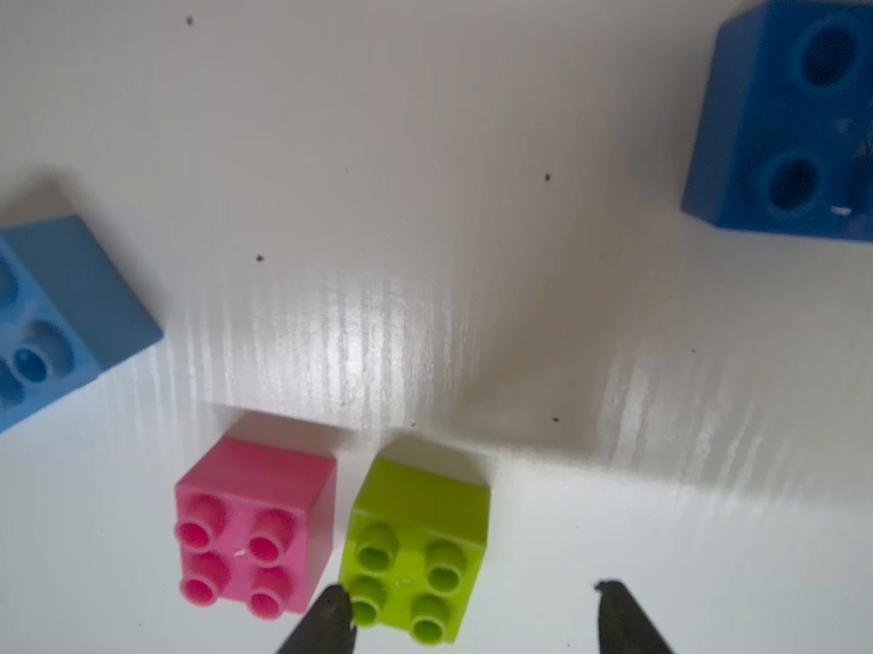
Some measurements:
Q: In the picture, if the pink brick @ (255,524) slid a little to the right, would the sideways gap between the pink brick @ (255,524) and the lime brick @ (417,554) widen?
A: no
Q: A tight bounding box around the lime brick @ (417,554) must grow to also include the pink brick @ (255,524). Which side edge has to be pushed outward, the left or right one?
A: left
